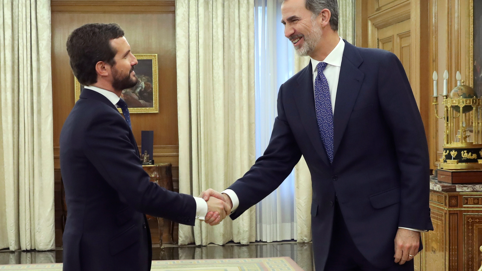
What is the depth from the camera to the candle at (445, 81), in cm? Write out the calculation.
Opposite edges: (446, 70), (445, 96)
Actual span across the line of sight ≈ 20.6 cm
Span in the image = √((446 - 445)² + (96 - 70)²) = 26 px
Focal length ≈ 460 px
Depth = focal length × actual span / span in the image = 460 × 20.6 / 26 = 364.5 cm
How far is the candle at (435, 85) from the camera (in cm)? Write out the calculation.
Opposite edges: (435, 71), (435, 97)
Actual span across the line of sight ≈ 20.6 cm
Span in the image = 97 - 71 = 26 px
Depth = focal length × actual span / span in the image = 460 × 20.6 / 26 = 364.5 cm
